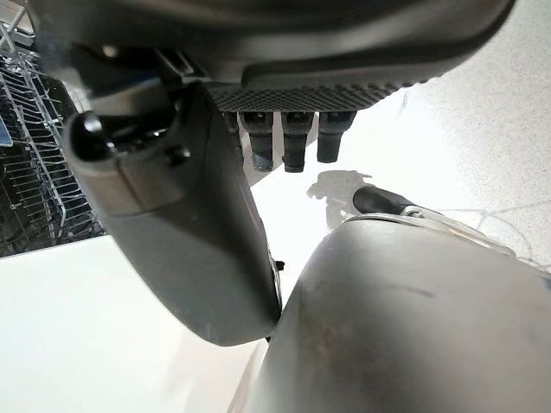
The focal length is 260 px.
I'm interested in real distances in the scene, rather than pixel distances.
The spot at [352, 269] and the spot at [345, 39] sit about 6.7 centimetres from each other.
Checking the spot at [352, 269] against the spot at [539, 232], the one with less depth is the spot at [352, 269].
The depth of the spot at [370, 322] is 7.4 centimetres.
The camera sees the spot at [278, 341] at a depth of 7.9 centimetres.
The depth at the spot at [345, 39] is 4.6 centimetres.
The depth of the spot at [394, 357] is 7.0 centimetres.
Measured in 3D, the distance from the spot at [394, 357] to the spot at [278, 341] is 3.3 centimetres.
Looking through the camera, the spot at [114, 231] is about 5.8 centimetres away.
